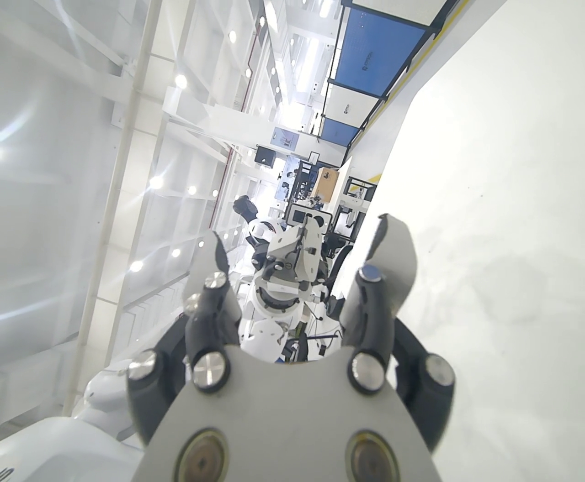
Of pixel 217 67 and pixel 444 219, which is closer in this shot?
pixel 444 219

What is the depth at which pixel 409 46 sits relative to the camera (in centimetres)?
242.7

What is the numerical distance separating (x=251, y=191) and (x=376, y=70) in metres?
4.132

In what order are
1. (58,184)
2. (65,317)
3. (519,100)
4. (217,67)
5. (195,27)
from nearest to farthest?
(519,100) < (58,184) < (65,317) < (195,27) < (217,67)

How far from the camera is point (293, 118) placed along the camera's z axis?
18.059 feet

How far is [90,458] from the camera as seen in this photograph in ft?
0.889

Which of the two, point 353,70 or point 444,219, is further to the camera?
point 353,70

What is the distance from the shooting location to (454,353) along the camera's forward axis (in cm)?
20.6

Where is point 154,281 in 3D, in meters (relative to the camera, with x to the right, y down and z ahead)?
(-3.095, 1.141, 4.470)

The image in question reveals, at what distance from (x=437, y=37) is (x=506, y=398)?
3.135 metres

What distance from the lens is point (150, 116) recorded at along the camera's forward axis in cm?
328.7

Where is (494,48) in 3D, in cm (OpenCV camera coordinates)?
(28.7, -26.1, 29.7)

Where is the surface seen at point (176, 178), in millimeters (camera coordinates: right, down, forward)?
(-2550, -1106, 4387)

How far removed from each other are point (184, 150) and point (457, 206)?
202.54 inches

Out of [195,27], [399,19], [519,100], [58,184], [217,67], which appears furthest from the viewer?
[217,67]

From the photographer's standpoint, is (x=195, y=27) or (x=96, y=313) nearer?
(x=96, y=313)

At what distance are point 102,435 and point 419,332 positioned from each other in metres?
0.495

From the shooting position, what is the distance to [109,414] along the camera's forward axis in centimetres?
37.5

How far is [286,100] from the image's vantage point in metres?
5.431

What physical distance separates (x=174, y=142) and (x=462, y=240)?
16.374 ft

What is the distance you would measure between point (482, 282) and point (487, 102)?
0.246 m

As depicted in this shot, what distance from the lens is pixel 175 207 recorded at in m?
4.481

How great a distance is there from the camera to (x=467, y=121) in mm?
306
